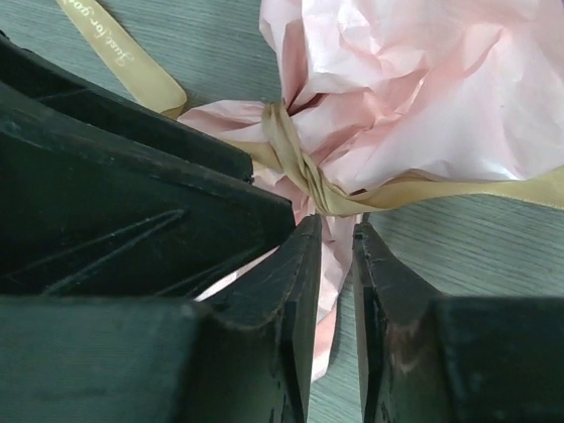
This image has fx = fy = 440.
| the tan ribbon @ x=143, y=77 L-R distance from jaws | left 11.8cm |
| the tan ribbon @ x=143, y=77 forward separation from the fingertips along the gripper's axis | 13.3cm |
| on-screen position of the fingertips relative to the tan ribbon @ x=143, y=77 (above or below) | below |
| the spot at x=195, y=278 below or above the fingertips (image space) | below |
